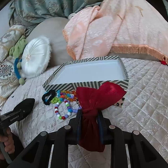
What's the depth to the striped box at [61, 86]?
281 mm
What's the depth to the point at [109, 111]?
180 mm
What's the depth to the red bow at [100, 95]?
120 mm
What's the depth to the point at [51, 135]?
64 mm
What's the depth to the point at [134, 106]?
165 mm
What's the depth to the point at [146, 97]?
175 mm
